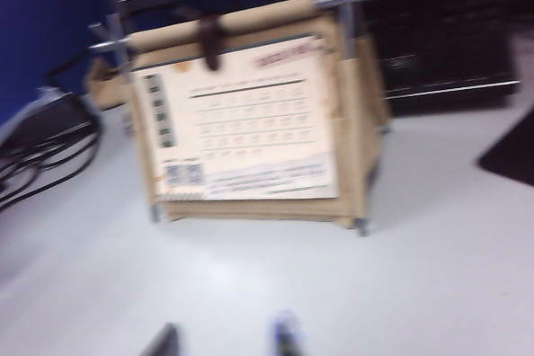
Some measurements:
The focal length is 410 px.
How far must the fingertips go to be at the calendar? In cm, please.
22.5 cm.
